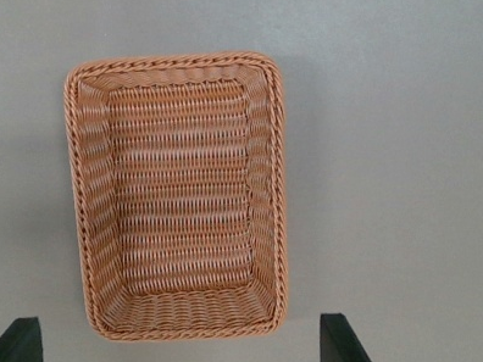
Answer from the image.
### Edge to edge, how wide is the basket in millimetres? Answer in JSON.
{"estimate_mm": 240}

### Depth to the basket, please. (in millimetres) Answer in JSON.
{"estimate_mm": 585}

